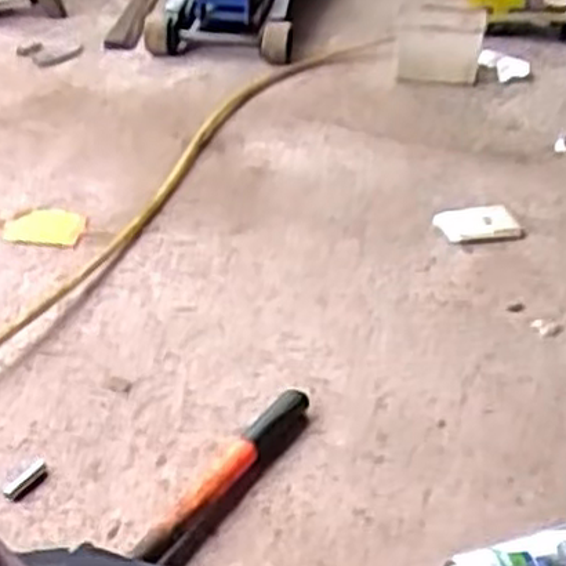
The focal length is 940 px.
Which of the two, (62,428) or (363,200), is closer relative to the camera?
(62,428)

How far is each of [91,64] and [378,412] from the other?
3.057 feet

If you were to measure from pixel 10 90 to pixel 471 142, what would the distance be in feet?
2.461

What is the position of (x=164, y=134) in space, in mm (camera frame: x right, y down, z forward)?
(-183, -229, 1458)

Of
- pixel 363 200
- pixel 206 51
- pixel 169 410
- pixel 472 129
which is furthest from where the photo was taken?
pixel 206 51

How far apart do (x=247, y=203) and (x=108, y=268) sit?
24.3 centimetres

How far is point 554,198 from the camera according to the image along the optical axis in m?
1.300

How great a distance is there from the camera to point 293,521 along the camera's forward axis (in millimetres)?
890

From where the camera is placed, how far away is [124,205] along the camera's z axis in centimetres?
131.1

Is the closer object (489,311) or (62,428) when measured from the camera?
(62,428)

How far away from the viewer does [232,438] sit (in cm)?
96.3

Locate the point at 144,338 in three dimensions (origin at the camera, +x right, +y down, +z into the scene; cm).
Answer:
(-16.1, 6.5, 108.8)

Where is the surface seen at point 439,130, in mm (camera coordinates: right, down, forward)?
(236, -229, 1428)

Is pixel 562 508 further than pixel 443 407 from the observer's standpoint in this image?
No

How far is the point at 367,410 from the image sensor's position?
1.015 meters

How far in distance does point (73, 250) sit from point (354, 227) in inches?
14.70

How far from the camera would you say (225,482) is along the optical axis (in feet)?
2.931

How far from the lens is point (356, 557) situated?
2.802 feet

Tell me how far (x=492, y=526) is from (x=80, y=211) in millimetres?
723

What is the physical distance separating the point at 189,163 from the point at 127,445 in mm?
559

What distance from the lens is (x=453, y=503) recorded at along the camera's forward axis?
0.905m

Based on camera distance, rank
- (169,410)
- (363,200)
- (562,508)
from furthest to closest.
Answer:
(363,200) → (169,410) → (562,508)

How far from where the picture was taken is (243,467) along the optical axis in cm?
91.2
